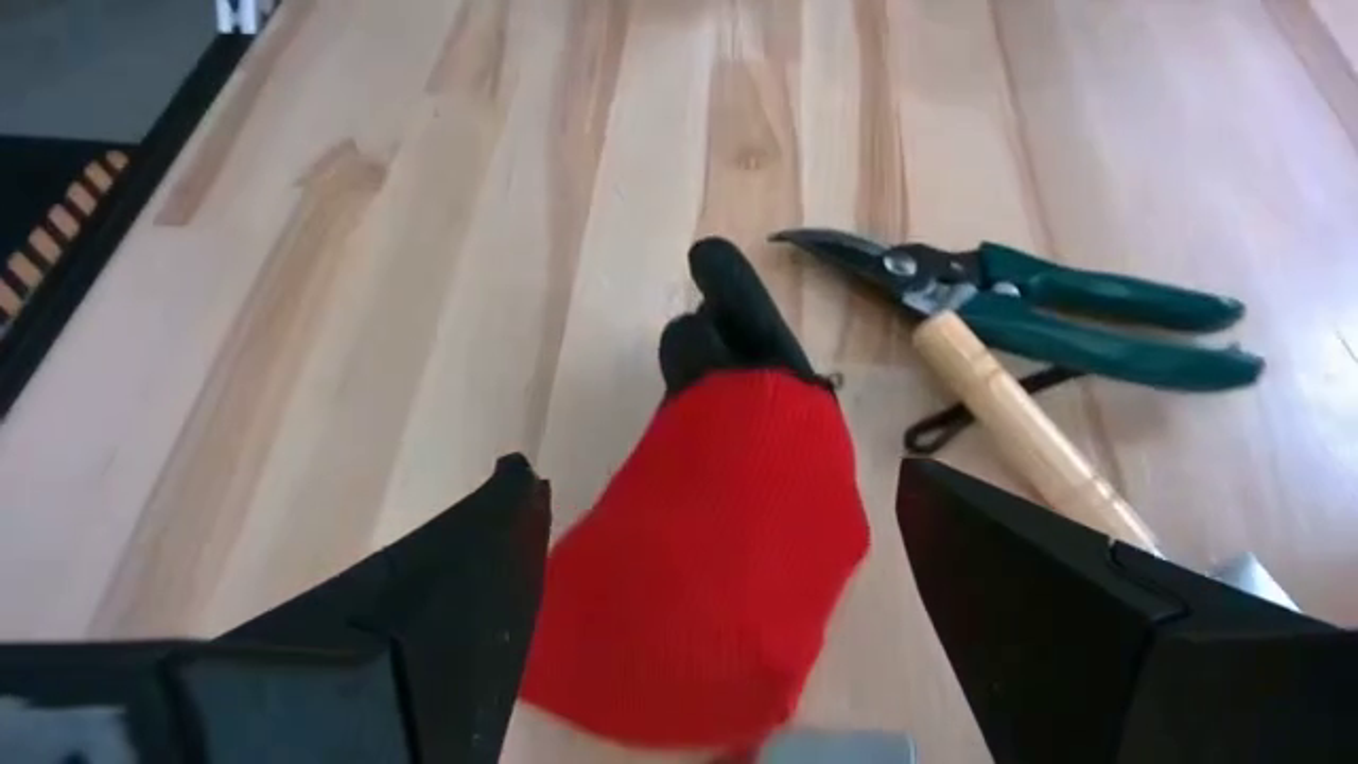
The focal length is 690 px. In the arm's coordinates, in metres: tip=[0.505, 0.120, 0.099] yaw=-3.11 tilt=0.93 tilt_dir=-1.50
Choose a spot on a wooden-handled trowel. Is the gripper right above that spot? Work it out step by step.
Wooden-handled trowel: pixel (1028, 425)
Spot straight below the gripper: (737, 583)
Gap right in the picture ≈ 0.093 m
Gap up in the picture ≈ 0.058 m
Picture right, in the arm's axes = (cos(yaw), sin(yaw)) = (cos(-3.11), sin(-3.11)) = (-1.000, -0.032)
Picture up, in the arm's axes = (-sin(yaw), cos(yaw)) = (0.032, -1.000)
Move = gap right × picture right + gap up × picture up = 0.093 × (-1.000, -0.032) + 0.058 × (0.032, -1.000) = (-0.091, -0.061) m
Goal = tip + move = (0.505, 0.120) + (-0.091, -0.061) = (0.414, 0.059) m
Length of the move = √((-0.091)² + (-0.061)²) = 0.110 m
Lined up (within 0.02 m)? 0.110 ≥ 0.02, so no
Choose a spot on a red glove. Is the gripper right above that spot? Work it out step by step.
Red glove: pixel (711, 529)
Spot straight below the gripper: (737, 583)
Gap right in the picture ≈ -0.005 m
Gap up in the picture ≈ 0.012 m
Picture right, in the arm's axes = (cos(yaw), sin(yaw)) = (cos(-3.11), sin(-3.11)) = (-1.000, -0.032)
Picture up, in the arm's axes = (-sin(yaw), cos(yaw)) = (0.032, -1.000)
Move = gap right × picture right + gap up × picture up = -0.005 × (-1.000, -0.032) + 0.012 × (0.032, -1.000) = (0.005, -0.012) m
Goal = tip + move = (0.505, 0.120) + (0.005, -0.012) = (0.510, 0.108) m
Length of the move = √(0.005² + (-0.012)²) = 0.013 m
Lined up (within 0.02 m)? 0.013 < 0.02, so yes
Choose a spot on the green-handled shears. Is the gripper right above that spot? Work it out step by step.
Green-handled shears: pixel (1104, 349)
Spot straight below the gripper: (737, 583)
Gap right in the picture ≈ 0.126 m
Gap up in the picture ≈ 0.087 m
Picture right, in the arm's axes = (cos(yaw), sin(yaw)) = (cos(-3.11), sin(-3.11)) = (-1.000, -0.032)
Picture up, in the arm's axes = (-sin(yaw), cos(yaw)) = (0.032, -1.000)
Move = gap right × picture right + gap up × picture up = 0.126 × (-1.000, -0.032) + 0.087 × (0.032, -1.000) = (-0.123, -0.091) m
Goal = tip + move = (0.505, 0.120) + (-0.123, -0.091) = (0.382, 0.029) m
Length of the move = √((-0.123)² + (-0.091)²) = 0.153 m
Lined up (within 0.02 m)? 0.153 ≥ 0.02, so no
